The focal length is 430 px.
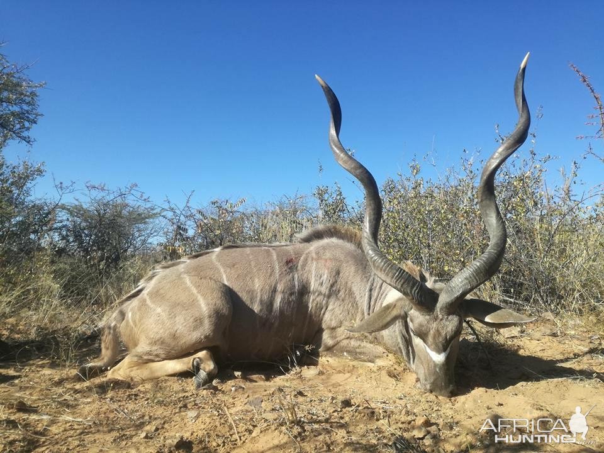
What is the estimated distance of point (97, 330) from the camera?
418 centimetres

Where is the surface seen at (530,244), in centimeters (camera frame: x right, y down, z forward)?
(247, 19, 461)

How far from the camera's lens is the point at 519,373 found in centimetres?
301

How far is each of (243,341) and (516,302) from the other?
304cm

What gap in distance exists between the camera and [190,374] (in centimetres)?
317

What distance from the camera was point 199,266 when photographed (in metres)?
3.67

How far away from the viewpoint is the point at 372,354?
3475 millimetres

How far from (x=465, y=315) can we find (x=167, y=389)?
206 centimetres

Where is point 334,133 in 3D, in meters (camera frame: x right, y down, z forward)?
(0.27, -0.78, 3.59)

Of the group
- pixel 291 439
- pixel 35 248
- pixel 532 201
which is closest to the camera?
pixel 291 439

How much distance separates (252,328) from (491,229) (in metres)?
1.98

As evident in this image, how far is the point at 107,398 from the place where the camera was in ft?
8.77

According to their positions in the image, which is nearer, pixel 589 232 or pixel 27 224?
pixel 589 232

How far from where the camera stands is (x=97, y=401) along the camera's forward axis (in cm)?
260

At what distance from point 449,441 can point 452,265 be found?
307cm

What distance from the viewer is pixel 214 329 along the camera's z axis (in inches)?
127

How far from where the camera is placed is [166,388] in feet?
9.53

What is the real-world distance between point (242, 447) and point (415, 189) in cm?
424

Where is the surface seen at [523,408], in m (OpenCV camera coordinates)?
(1.24, 1.02, 2.38)

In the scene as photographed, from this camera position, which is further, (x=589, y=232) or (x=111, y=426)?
(x=589, y=232)

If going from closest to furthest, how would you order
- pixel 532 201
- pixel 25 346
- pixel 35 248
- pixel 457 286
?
1. pixel 457 286
2. pixel 25 346
3. pixel 532 201
4. pixel 35 248

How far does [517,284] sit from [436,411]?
2.81 m

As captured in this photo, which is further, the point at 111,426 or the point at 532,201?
the point at 532,201
